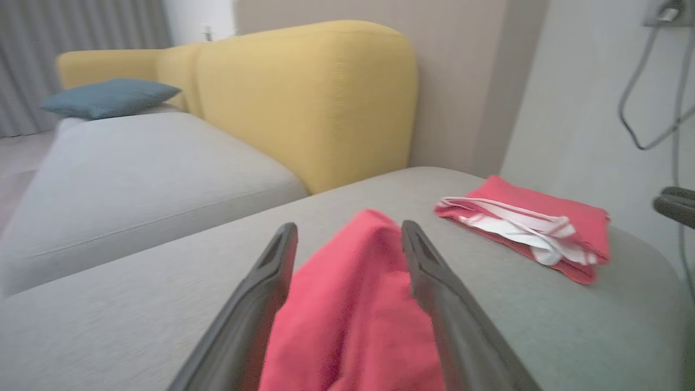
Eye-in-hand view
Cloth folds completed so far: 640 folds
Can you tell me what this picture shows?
Two dark gripper fingers are over a piece of red cloth on a sofa, with a folded red and white cloth to the right and a pillow further back.
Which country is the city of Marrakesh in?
Marrakesh is in Morocco.
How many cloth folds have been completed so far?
640 folds
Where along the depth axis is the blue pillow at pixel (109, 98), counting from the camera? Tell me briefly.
Around 119.8 cm.
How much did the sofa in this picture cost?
Can't tell from the photo.
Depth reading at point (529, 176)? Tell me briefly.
Maybe 81.7 cm.
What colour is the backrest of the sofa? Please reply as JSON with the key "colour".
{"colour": "yellow"}
